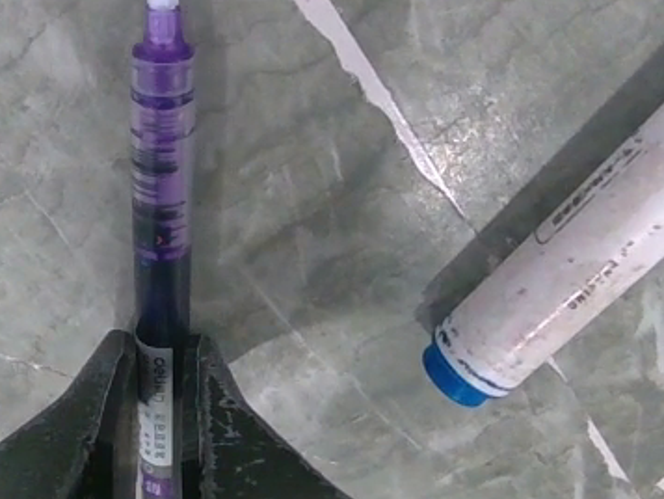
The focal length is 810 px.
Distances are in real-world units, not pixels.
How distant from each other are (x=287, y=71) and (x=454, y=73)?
0.024 metres

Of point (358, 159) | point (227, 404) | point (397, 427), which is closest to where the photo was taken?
point (227, 404)

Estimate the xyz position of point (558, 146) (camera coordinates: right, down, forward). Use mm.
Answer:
(33, -15, 126)

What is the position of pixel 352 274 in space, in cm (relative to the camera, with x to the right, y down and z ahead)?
(0.3, 0.4, 13.9)

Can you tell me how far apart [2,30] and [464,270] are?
8.3 cm

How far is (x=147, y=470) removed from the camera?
8.3cm

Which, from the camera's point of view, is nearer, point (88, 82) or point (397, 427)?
point (88, 82)

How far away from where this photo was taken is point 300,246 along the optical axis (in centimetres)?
13.6

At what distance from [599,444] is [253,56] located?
97mm

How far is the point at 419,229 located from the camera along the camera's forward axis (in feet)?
0.441

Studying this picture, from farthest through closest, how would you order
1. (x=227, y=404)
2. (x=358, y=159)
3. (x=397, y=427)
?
(x=397, y=427) > (x=358, y=159) > (x=227, y=404)

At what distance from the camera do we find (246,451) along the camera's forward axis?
0.089 m

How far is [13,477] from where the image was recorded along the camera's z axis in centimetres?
7.7

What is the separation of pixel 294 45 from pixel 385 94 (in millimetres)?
15

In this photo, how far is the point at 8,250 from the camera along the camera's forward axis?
138 millimetres

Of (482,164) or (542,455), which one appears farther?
(542,455)

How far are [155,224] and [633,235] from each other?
69 millimetres

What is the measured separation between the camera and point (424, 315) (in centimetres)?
14.3

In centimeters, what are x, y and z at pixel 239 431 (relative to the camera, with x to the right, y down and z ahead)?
(-1.1, 2.2, 9.5)

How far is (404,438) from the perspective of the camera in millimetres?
159

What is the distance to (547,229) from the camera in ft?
0.411
